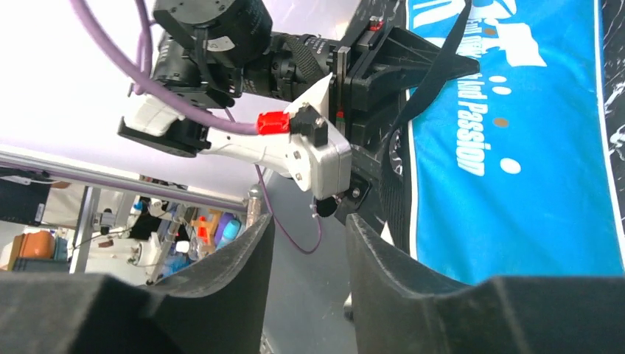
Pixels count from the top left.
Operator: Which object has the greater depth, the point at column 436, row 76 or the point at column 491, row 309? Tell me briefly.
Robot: That would be the point at column 436, row 76.
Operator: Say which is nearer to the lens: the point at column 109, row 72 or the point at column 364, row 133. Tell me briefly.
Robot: The point at column 364, row 133 is in front.
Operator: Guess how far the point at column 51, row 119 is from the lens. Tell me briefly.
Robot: Approximately 26.7 inches.
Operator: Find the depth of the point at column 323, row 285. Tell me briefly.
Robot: Around 28.3 inches.
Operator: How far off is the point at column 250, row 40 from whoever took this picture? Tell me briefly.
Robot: Depth: 8.9 inches.
